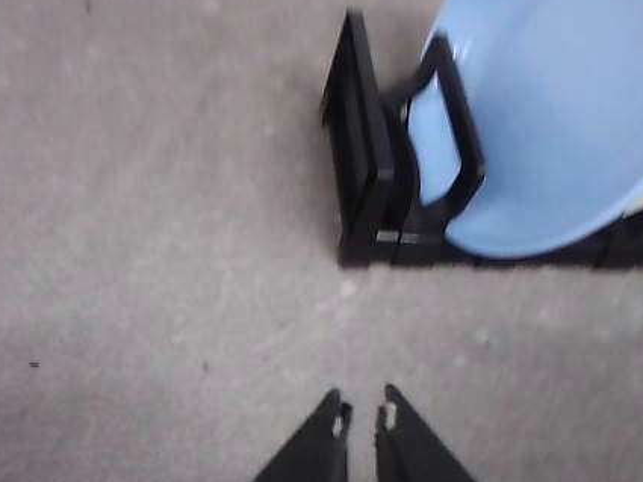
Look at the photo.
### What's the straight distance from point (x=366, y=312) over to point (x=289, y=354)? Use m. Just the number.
0.049

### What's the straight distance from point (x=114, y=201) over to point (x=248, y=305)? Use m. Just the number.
0.092

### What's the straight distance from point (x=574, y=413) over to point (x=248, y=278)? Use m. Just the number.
0.182

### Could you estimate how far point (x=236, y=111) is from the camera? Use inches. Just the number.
16.8

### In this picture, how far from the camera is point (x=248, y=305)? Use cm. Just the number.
35.2

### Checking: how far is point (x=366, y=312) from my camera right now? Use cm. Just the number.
36.2

